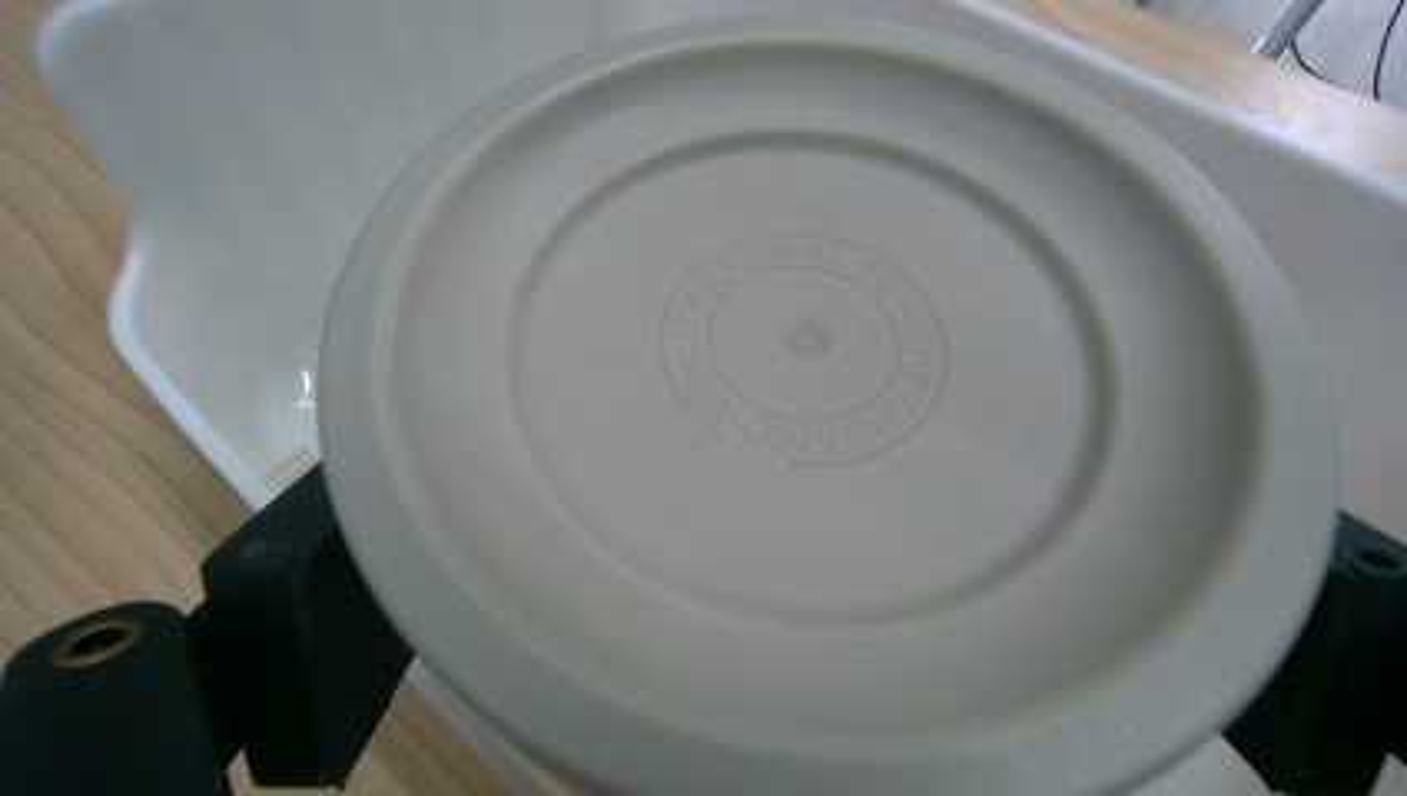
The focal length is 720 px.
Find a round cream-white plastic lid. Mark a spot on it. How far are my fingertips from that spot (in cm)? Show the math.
Where the fingertips would meet: at (759, 439), depth ≈ 11.2 cm
Round cream-white plastic lid: at (827, 436), depth ≈ 7.4 cm
Ahead = object depth − fingertip depth = 7.4 − 11.2 = -3.8 cm
Right of the fingertips ≈ 0.4 cm
Down from the fingertips ≈ -0.3 cm
Total distance = √(ahead² + right² + down²) = √((-3.8)² + 0.4² + (-0.3)²) = 3.8 cm
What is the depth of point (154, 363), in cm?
12.8
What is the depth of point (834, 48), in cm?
8.8
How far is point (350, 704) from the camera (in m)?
0.073
